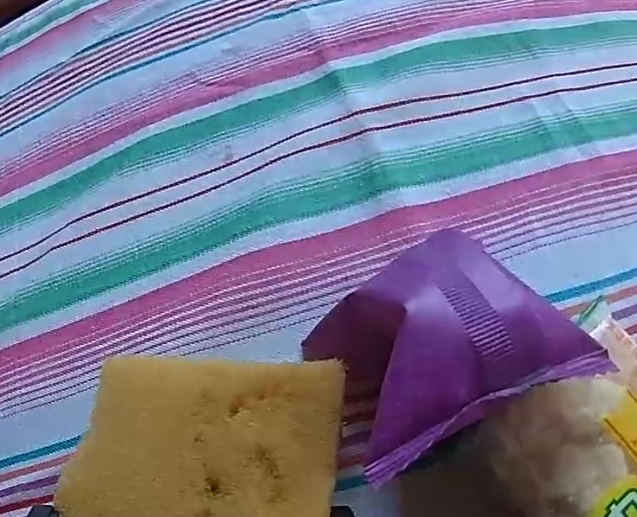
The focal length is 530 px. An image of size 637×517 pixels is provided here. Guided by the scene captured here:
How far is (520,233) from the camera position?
0.490 ft

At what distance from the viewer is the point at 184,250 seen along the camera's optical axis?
16.1cm

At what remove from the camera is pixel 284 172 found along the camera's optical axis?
170 mm

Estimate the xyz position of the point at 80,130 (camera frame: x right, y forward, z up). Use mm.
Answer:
(-92, 197, 55)

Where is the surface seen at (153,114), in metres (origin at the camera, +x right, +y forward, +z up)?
(-0.060, 0.193, 0.057)

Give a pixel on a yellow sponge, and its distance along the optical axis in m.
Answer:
(207,505), 0.093 m

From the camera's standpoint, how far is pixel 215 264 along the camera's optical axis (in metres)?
0.157

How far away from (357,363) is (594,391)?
0.194ft

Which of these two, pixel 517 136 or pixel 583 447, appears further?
pixel 517 136

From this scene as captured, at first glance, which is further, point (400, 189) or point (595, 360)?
point (400, 189)

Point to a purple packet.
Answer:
(440, 348)

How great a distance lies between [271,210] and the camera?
0.537 ft

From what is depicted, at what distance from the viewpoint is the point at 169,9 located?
0.744ft

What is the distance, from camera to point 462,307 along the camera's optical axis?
102 mm

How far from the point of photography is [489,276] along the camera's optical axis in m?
0.107

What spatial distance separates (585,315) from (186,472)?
103 millimetres

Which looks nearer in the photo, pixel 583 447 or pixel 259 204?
pixel 583 447

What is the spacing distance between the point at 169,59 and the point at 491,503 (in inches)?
7.83

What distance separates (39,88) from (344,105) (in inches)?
5.65
